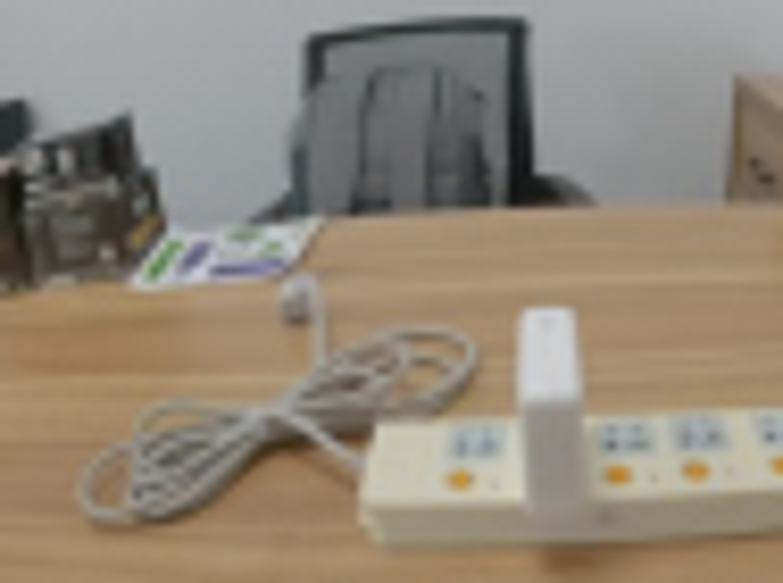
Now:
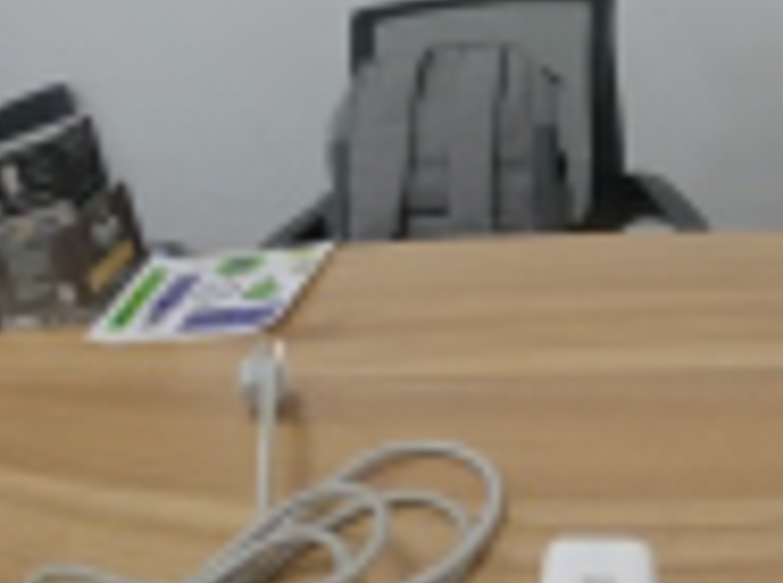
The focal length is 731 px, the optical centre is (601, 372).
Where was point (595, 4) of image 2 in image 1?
[513, 34]
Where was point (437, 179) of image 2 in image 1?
[382, 179]
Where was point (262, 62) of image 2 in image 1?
[209, 81]
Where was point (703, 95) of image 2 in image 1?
[603, 111]
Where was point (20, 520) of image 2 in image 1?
[101, 403]
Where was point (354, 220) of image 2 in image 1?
[312, 214]
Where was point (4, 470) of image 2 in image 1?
[74, 376]
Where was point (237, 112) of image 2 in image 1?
[185, 127]
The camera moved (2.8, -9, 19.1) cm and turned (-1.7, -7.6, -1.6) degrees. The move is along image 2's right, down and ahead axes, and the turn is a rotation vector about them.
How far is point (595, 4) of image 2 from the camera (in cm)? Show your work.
Same point in image 1: (513, 34)
Lens distortion: too large to triangulate
Depth by eye ≈ 99.6 cm
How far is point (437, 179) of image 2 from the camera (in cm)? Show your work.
Same point in image 1: (382, 179)
Lens distortion: too large to triangulate
Depth by eye ≈ 91.7 cm
